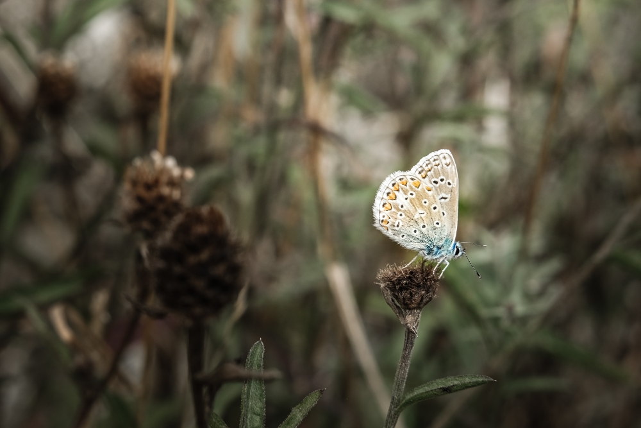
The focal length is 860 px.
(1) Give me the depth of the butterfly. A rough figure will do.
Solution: 14 centimetres.
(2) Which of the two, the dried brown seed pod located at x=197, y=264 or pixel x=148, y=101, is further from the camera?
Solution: Pixel x=148, y=101.
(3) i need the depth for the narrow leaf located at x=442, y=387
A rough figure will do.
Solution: 11 centimetres.
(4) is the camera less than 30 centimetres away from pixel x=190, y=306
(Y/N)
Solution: Y.
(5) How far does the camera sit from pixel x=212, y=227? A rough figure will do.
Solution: 12 centimetres.
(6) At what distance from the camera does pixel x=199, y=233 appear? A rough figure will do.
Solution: 12 centimetres.
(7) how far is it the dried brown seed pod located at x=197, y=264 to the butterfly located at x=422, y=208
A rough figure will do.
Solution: 4 centimetres.
